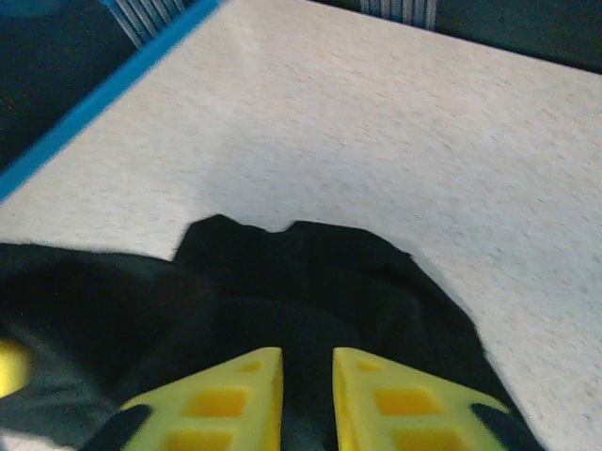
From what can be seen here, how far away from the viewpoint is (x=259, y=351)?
86 millimetres

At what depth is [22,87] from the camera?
56.4cm

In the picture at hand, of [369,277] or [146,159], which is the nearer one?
[369,277]

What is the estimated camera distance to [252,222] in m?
0.426

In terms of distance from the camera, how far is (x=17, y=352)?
11.8 cm

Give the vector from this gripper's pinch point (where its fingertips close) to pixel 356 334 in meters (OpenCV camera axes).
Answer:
(0.039, 0.046, 0.187)

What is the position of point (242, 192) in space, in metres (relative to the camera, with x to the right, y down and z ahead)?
(-0.074, -0.045, 0.451)

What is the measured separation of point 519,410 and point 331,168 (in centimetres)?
29.4

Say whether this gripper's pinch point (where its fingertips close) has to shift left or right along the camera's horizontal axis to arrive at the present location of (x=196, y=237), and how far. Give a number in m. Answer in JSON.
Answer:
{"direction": "left", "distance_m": 0.117}

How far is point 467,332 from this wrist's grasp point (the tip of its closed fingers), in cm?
25.9

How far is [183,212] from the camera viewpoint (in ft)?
1.499

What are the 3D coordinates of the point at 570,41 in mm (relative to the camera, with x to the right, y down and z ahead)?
(300, -210, 408)

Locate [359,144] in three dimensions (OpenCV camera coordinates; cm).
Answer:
(6.9, -10.2, 44.3)

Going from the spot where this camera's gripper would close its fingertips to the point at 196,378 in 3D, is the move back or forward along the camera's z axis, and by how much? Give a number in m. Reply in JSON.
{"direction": "back", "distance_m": 0.019}

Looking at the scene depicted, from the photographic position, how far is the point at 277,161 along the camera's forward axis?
46.0cm

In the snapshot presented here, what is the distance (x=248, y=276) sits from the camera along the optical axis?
1.093 feet

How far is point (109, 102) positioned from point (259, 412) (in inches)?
26.94

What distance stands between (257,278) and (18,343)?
0.214 m

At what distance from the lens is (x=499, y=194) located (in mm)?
372

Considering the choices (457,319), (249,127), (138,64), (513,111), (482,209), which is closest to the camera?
(457,319)

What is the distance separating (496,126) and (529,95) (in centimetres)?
5.9

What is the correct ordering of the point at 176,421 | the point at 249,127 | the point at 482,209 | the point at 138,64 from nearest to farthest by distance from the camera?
the point at 176,421
the point at 482,209
the point at 249,127
the point at 138,64

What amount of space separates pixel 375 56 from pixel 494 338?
390mm

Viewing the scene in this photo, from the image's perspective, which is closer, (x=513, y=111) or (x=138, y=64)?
(x=513, y=111)

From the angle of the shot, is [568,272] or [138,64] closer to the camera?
[568,272]

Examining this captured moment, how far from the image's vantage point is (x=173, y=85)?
58.2 centimetres

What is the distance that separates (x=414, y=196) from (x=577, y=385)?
213mm
